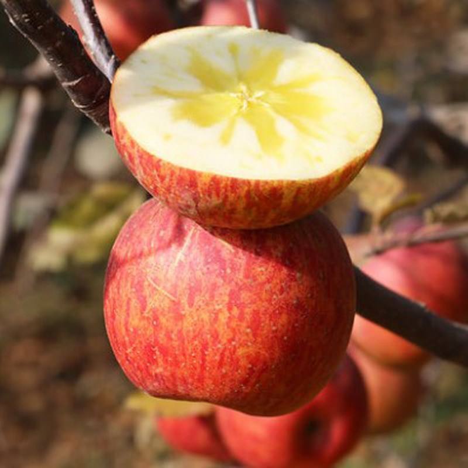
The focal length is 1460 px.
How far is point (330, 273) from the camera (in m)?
0.460
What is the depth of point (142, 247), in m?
0.465
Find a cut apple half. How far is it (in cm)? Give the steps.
Pixel: (241, 124)
Edge pixels: (110, 106), (377, 138)
Size in the image = sqrt((377 - 110)^2 + (138 - 106)^2) = 269 px
Actual size: about 8.2 cm
Depth = focal length * actual size / size in the image = 1460 * 8.2 / 269 = 44.5 cm
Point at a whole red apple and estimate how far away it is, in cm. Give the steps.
Pixel: (229, 310)
Edge pixels: (104, 296), (351, 322)
Size in the image = sqrt((351 - 104)^2 + (322 - 296)^2) = 248 px
Actual size: about 7.8 cm
Depth = focal length * actual size / size in the image = 1460 * 7.8 / 248 = 45.9 cm
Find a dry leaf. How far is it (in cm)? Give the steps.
Pixel: (378, 189)
Edge pixels: (370, 214), (384, 167)
Size in the image = sqrt((384 - 370)^2 + (214 - 167)^2) = 49 px
Actual size: about 2.2 cm
Depth = focal length * actual size / size in the image = 1460 * 2.2 / 49 = 65.6 cm
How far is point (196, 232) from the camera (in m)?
0.458
